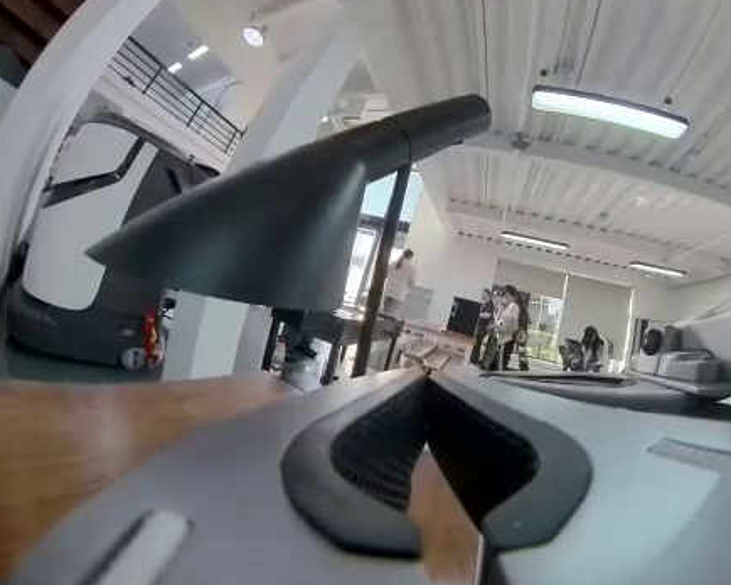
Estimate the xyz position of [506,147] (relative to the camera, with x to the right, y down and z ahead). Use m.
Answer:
(1.381, -1.451, 2.027)

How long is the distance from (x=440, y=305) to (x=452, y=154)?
108.31 inches

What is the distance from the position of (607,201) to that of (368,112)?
572.4 centimetres

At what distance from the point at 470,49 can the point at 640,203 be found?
9.289 ft

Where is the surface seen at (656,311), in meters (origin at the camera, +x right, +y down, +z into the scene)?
(5.368, 0.642, 2.958)

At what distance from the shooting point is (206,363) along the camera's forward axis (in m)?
1.021

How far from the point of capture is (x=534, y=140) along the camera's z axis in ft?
6.092

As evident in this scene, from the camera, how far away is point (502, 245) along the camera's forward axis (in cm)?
420.3

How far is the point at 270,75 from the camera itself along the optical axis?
5094 millimetres

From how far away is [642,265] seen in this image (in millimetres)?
2798

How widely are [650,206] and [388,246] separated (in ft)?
12.926

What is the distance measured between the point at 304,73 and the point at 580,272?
5.027m

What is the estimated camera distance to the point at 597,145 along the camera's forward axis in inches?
59.96

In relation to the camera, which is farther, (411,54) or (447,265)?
(447,265)

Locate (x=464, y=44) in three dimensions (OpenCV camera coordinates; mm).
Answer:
(642, -1821, 1242)

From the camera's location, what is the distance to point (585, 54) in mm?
828

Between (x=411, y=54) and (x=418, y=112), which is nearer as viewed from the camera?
(x=418, y=112)

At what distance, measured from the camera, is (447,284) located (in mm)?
4526

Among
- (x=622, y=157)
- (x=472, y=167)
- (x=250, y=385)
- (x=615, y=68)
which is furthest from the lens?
(x=472, y=167)

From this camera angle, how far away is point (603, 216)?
2.545 meters

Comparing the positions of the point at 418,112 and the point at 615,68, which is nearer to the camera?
the point at 418,112

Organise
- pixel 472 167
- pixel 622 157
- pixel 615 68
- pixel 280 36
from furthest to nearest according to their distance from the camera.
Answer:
pixel 280 36
pixel 472 167
pixel 622 157
pixel 615 68

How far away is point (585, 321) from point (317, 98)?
530.7 cm
